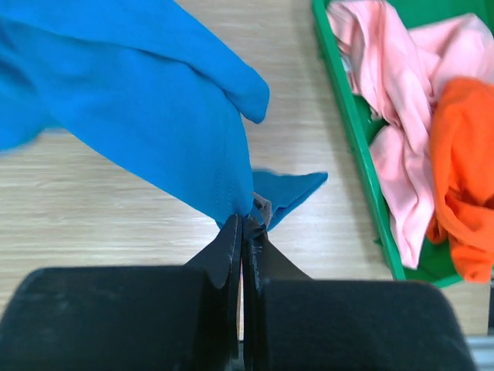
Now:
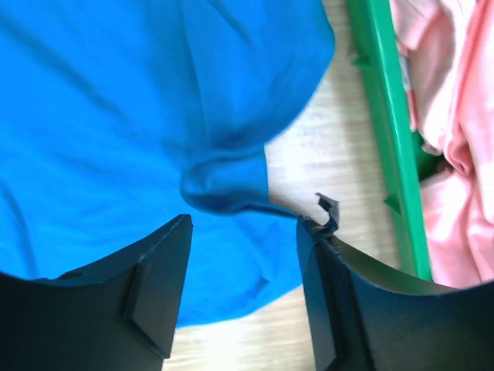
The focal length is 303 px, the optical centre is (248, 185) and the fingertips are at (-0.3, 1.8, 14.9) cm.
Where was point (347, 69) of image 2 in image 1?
[317, 66]
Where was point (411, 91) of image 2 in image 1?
[353, 72]
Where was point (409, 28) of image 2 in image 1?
[343, 32]
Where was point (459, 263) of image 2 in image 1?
[402, 188]
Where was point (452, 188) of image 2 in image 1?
[391, 136]
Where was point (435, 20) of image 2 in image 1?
[355, 25]
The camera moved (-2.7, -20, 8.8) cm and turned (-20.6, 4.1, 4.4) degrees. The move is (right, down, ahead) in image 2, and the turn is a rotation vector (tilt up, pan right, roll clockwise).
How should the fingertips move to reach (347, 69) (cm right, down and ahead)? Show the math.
Same point in image 1: (317, 66)
Lens distortion: small
Corrected for the turn = (317, 66) rotated by (20.6, -4.1, -4.4) degrees = (292, -91)
Shift in y = -91 - 69 = -160 px
Pixels from centre = -91 - 185 = -276 px
Depth = (focal length × move down - pixels from centre × move ahead) / shift = (303 × (-20) - (-276) × 8.8) / (-160) = (-6060 - (-2428.8)) / (-160) = -3631.2 / (-160) = 22.7 cm
Right of the camera = (x - centre x) × depth / focal length = (347 - 248) × 22.7 / 303 = 7.4 cm
Down from the camera = (y - centre y) × depth / focal length = (69 - 185) × 22.7 / 303 = -8.7 cm
Offset = (right, down, depth) - fingertips = (7.4, -8.7, 22.7) - (-0.3, 1.8, 14.9) = (7.7, -10.5, 7.8) cm
If I closed now, would that point be between the fingertips? no
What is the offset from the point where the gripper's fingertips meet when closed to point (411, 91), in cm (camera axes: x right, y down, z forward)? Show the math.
Same point in image 1: (353, 72)
Lens distortion: small
Corrected for the turn = (353, 72) rotated by (20.6, -4.1, -4.4) degrees = (336, -83)
Shift in y = -83 - 91 = -174 px
Pixels from centre = -83 - 185 = -268 px
Depth = (focal length × move down - pixels from centre × move ahead) / shift = (303 × (-20) - (-268) × 8.8) / (-174) = (-6060 - (-2358.4)) / (-174) = -3701.6 / (-174) = 21.3 cm
Right of the camera = (x - centre x) × depth / focal length = (411 - 248) × 21.3 / 303 = 11.5 cm
Down from the camera = (y - centre y) × depth / focal length = (91 - 185) × 21.3 / 303 = -6.6 cm
Offset = (right, down, depth) - fingertips = (11.5, -6.6, 21.3) - (-0.3, 1.8, 14.9) = (11.8, -8.4, 6.4) cm
If I closed now, would that point be between the fingertips? no
